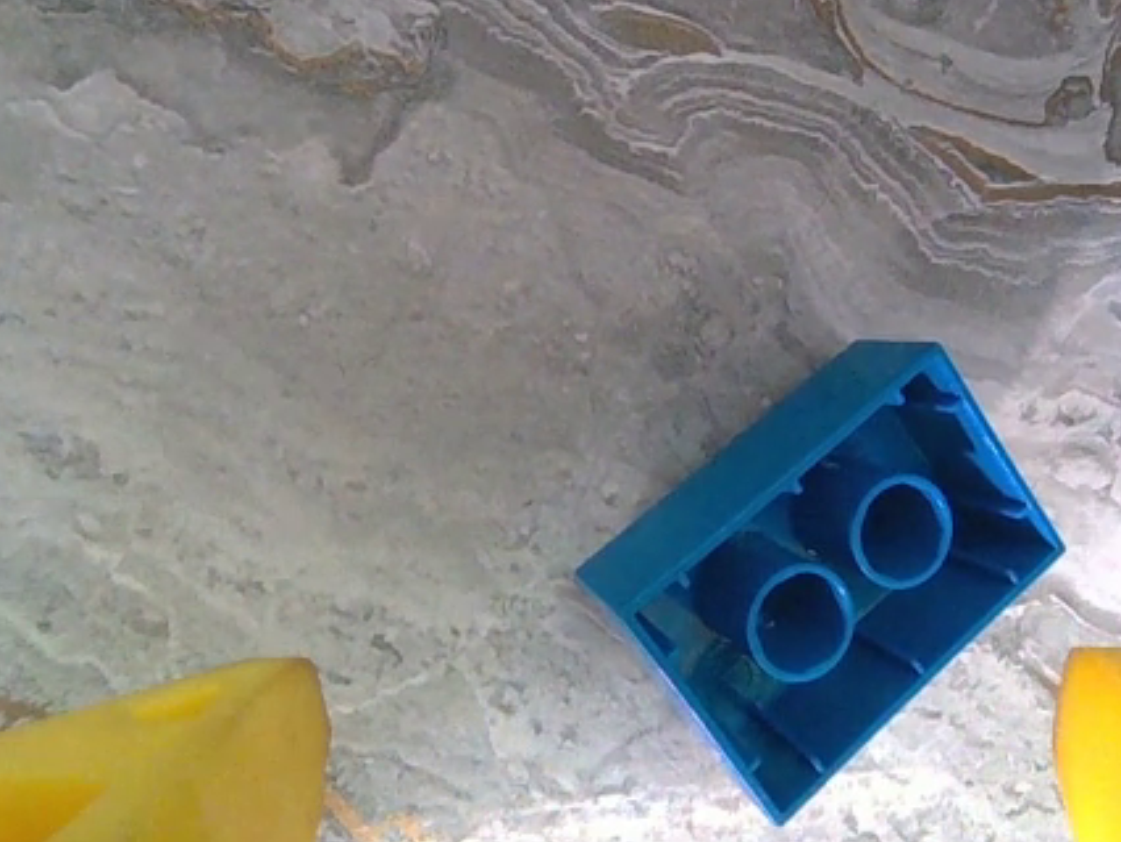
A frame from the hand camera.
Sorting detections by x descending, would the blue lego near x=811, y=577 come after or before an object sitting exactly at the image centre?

before

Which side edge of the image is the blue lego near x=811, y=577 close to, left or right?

right

